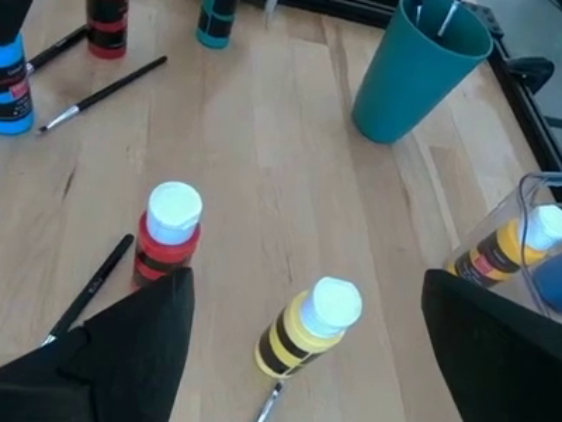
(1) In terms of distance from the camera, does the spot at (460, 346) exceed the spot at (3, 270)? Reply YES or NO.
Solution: NO.
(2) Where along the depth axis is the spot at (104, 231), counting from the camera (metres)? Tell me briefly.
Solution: 0.316 meters from the camera.
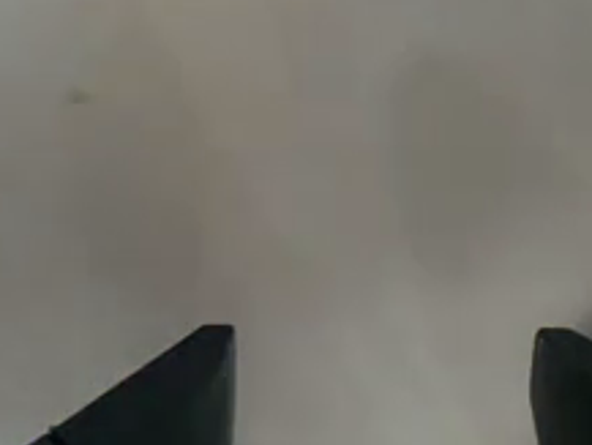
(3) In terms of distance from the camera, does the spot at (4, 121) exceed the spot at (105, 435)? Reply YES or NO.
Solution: YES.
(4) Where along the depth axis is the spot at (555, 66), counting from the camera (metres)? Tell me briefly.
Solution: 0.113 meters from the camera.
